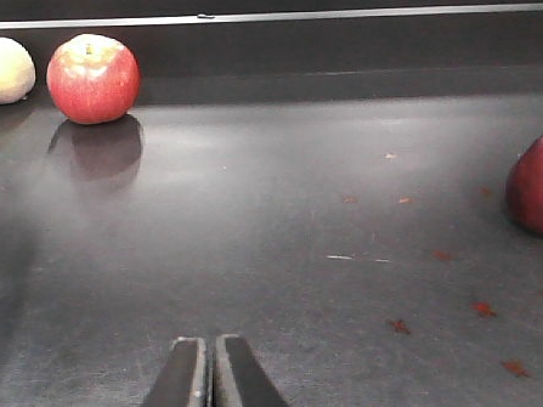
the glossy red apple at column 94, row 78 real width: 4.0 inches
